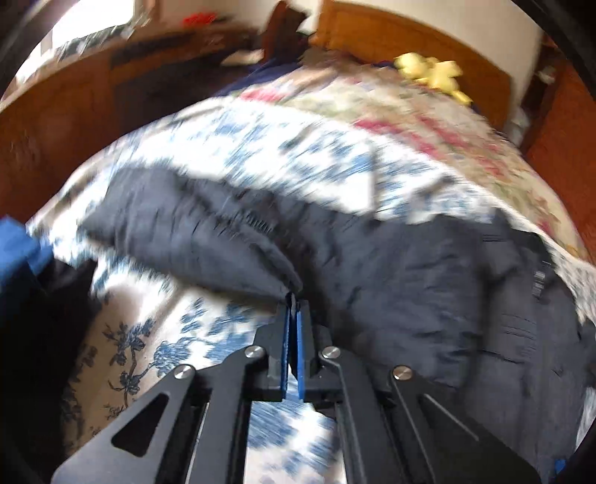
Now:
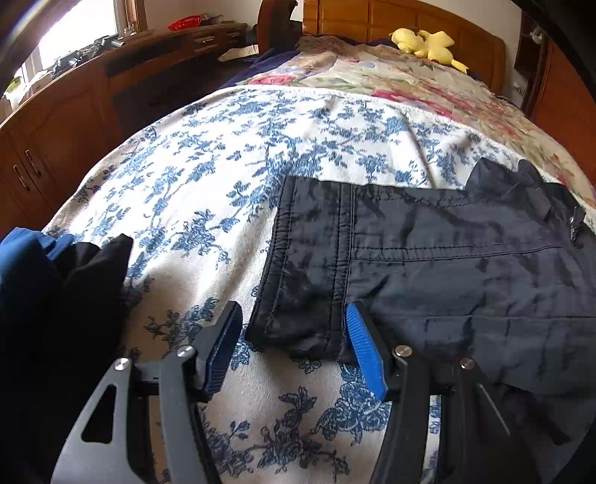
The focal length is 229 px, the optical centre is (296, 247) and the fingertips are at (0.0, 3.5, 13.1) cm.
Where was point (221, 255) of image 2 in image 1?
[164, 283]
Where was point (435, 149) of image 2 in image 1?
[397, 193]
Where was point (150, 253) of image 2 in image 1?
[112, 269]
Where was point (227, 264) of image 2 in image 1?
[167, 292]
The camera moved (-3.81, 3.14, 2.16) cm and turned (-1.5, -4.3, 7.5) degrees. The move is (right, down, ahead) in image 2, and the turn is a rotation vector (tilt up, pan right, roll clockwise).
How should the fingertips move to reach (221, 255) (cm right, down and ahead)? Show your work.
Same point in image 1: (164, 283)
Lens distortion: too large to triangulate
Depth by eye ≈ 14.0 cm
Right of the camera = (x - centre x) · depth / focal length = (221 - 296) · 14.0 / 229 = -4.6 cm
Down from the camera = (y - centre y) · depth / focal length = (255 - 247) · 14.0 / 229 = 0.5 cm
From the fingertips = (right, down, depth) - fingertips = (-4.6, 0.5, 14.0) - (0.0, 3.5, 13.1) = (-4.6, -3.0, 0.9) cm
Between the fingers? no
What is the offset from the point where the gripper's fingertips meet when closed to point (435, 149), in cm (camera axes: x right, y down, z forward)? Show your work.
Same point in image 1: (397, 193)
Lens distortion: too large to triangulate
Depth by eye ≈ 22.8 cm
Right of the camera ≈ 17.4 cm
Down from the camera ≈ -12.2 cm
From the fingertips = (right, down, depth) - fingertips = (17.4, -12.2, 22.8) - (0.0, 3.5, 13.1) = (17.4, -15.7, 9.7) cm
Between the fingers? no
